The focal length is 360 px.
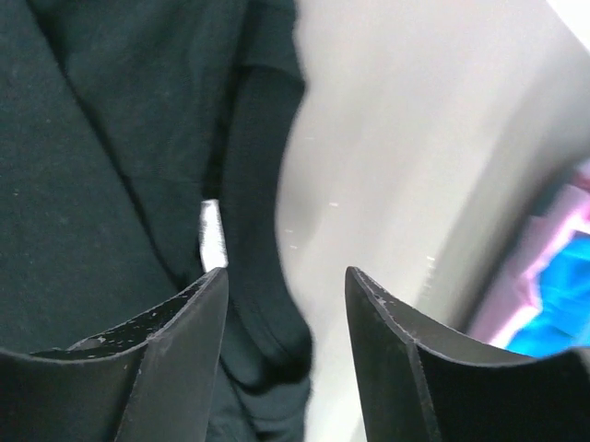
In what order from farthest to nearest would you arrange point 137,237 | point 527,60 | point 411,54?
point 527,60
point 411,54
point 137,237

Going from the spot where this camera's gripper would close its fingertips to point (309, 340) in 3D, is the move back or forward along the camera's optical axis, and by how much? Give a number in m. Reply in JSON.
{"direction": "forward", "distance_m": 0.041}

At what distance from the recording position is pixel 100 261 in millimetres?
143

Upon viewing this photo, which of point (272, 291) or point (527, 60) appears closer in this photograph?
point (272, 291)

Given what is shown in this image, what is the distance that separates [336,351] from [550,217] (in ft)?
0.48

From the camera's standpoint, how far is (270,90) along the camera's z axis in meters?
0.15

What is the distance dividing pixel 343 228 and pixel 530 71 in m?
0.14

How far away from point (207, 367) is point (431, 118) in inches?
6.10

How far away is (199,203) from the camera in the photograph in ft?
0.49

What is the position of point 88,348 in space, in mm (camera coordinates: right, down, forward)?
(-38, 23, 66)

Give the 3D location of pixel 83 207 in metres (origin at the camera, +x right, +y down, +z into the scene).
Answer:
(-0.080, -0.006, 0.136)

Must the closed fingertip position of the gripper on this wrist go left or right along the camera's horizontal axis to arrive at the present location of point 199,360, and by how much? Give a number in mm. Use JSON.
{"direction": "left", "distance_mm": 23}

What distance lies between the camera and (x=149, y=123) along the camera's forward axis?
0.449ft

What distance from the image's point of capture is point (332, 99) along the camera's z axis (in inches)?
6.27

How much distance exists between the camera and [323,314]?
194 mm

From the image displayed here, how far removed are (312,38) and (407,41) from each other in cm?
4.8

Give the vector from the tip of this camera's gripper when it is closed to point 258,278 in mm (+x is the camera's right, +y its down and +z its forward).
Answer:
(-13, 5, 18)

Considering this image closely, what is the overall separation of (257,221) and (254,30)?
77mm

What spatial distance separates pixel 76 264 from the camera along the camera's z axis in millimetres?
140

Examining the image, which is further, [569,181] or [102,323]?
[569,181]

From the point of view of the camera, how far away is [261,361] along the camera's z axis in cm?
17.9

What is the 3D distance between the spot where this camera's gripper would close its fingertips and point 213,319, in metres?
0.04

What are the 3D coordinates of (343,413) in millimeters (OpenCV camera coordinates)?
(30, 118, 223)

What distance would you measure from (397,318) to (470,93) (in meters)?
0.15

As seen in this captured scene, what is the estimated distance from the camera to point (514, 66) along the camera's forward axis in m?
0.19

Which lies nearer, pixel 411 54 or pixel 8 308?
pixel 8 308

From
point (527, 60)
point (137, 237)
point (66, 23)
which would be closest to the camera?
point (66, 23)
